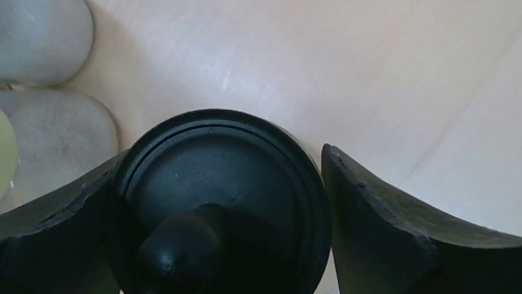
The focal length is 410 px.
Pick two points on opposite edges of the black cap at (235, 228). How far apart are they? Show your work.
Actual size ≈ 5.6 cm
Edges: (111, 214), (329, 240)
Size in pixels = √((329 − 111)² + (240 − 214)²) = 220 px
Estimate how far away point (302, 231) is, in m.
0.101
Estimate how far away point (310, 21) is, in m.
0.214
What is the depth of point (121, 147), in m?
0.228
